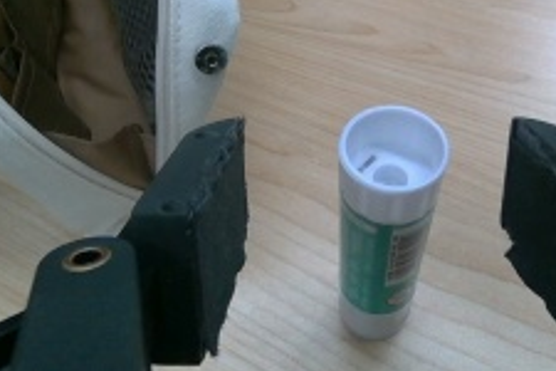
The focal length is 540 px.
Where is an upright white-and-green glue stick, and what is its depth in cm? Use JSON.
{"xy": [389, 226], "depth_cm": 12.7}
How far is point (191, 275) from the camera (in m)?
0.07
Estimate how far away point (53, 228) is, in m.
0.22
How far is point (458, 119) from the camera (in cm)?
25.2
